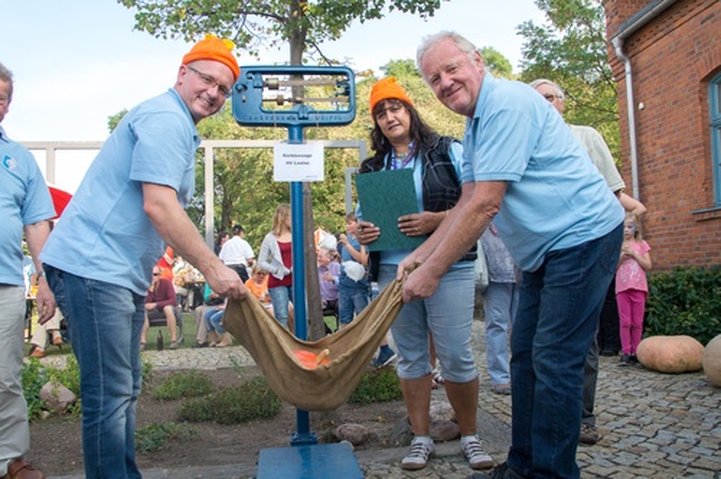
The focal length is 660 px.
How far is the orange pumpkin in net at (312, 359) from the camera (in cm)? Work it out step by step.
Edges: (296, 360), (329, 359)
Physical span: about 16.0 cm
Span in pixels = sqrt((329 - 296)^2 + (360 - 359)^2) = 33 px
Depth = focal length * physical span / span in pixels = 660 * 16.0 / 33 = 320.0 cm
